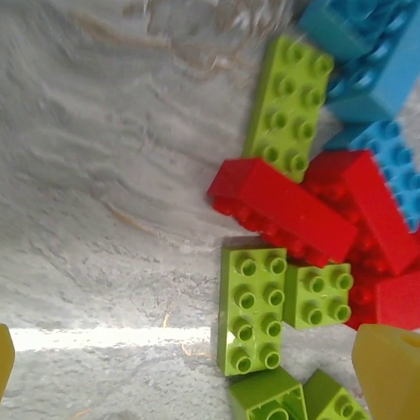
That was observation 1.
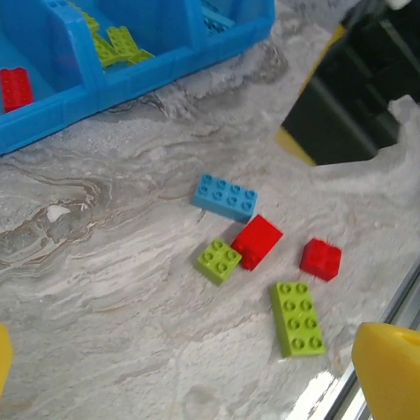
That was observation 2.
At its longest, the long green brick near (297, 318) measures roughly 6.2 cm.
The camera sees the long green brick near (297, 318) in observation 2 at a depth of 30.3 cm.
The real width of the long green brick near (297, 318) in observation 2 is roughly 3.7 cm.
